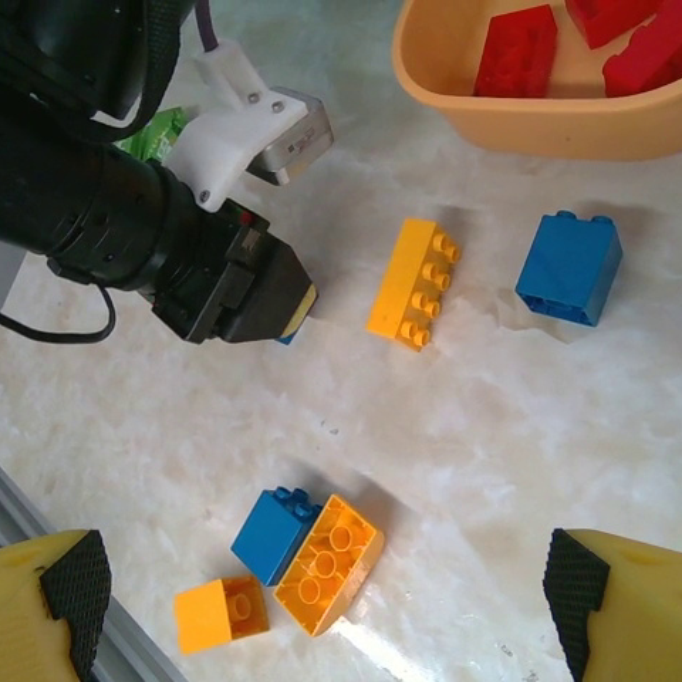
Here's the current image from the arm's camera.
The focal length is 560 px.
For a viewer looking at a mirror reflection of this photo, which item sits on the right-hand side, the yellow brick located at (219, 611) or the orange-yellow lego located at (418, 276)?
the yellow brick
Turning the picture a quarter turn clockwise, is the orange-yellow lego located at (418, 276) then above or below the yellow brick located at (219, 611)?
below
